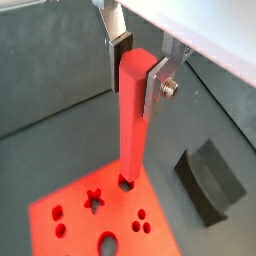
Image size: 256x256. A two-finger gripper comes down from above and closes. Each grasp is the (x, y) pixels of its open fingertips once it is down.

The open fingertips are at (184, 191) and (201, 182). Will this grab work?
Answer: Yes

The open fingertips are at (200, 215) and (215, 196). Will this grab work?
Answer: Yes

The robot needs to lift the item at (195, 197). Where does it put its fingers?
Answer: [[186, 201], [203, 181]]

